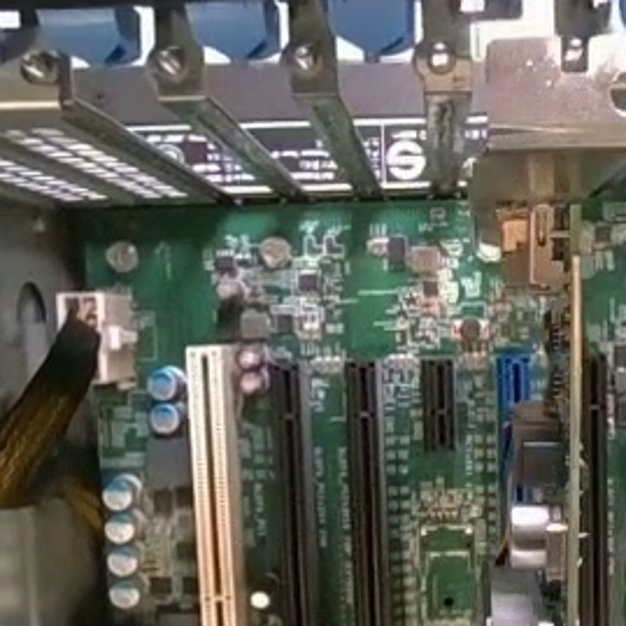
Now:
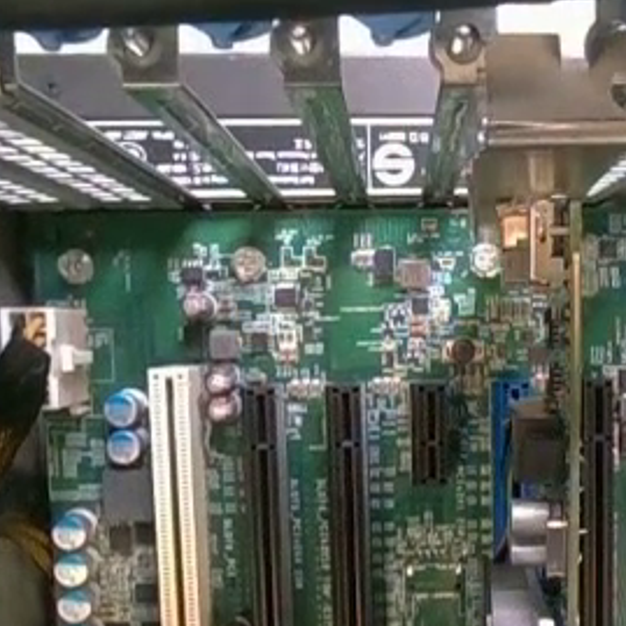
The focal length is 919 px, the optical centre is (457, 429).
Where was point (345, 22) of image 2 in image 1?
[341, 43]
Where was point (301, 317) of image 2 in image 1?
[323, 300]
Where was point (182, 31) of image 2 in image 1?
[207, 54]
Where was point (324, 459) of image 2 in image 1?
[344, 429]
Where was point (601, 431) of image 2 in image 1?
[597, 401]
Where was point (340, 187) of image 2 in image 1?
[356, 182]
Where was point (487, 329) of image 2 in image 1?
[492, 309]
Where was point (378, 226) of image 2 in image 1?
[391, 217]
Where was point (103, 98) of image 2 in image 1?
[143, 109]
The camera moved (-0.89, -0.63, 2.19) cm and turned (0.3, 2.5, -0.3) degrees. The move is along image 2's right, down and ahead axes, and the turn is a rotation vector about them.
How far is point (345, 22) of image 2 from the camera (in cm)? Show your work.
Same point in image 1: (341, 43)
Lens distortion: small
Without the rotation = (341, 43) rotated by (-0.3, -2.5, 0.3) degrees = (302, 45)
Disparity in x = 302 − 345 = -43 px
Pixels from centre = 302 − 457 = -155 px
Depth = (focal length × move right − pixels from centre × move ahead) / disparity = (919 × (-0.89) − (-155) × 2.19) / (-43) = (-817.91 − (-339.45)) / (-43) = -478.46 / (-43) = 11.1 cm
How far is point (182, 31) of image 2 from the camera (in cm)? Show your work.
Same point in image 1: (207, 54)
Lens distortion: small
Without the rotation = (207, 54) rotated by (-0.3, -2.5, 0.3) degrees = (166, 53)
Disparity in y = 53 − 31 = 22 px
Pixels from centre = 53 − 429 = -376 px
Depth = (focal length × move down − pixels from centre × move ahead) / disparity = (919 × (-0.63) − (-376) × 2.19) / 22 = (-578.97 − (-823.44)) / 22 = 244.47 / 22 = 11.1 cm
